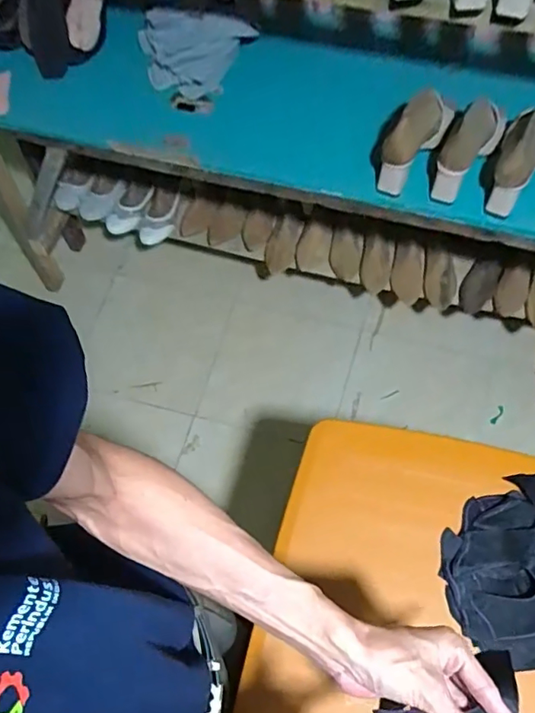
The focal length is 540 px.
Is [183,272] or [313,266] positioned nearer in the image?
[313,266]

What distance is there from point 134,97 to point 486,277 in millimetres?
923

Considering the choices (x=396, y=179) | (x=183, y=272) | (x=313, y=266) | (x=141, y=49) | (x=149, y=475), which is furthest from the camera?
(x=183, y=272)

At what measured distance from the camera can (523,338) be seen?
1695mm

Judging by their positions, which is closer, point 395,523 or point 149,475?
point 149,475

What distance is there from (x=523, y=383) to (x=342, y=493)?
107.2cm

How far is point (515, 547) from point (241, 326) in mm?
1231

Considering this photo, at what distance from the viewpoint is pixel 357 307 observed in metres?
1.78

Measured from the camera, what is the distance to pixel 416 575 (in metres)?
0.69

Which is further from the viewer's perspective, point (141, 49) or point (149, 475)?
point (141, 49)

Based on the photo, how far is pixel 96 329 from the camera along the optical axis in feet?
5.83

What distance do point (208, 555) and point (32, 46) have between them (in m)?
1.34

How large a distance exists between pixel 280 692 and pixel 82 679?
0.45m

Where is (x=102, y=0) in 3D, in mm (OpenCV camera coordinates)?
(-348, -689, 1427)

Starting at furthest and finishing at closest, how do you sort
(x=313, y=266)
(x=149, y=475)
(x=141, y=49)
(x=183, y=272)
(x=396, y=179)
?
(x=183, y=272) > (x=313, y=266) > (x=141, y=49) > (x=396, y=179) > (x=149, y=475)

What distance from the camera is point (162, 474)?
0.40 meters

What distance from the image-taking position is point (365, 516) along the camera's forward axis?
74.1 centimetres

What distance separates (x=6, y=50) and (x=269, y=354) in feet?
2.97

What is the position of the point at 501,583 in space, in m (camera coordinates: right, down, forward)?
(0.303, 0.299, 0.627)

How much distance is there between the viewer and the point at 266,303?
181.6 cm

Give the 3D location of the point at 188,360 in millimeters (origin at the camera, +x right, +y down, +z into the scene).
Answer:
(-238, 61, 1708)

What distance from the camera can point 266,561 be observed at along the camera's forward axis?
385 millimetres

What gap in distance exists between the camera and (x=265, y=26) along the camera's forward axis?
134.2 cm
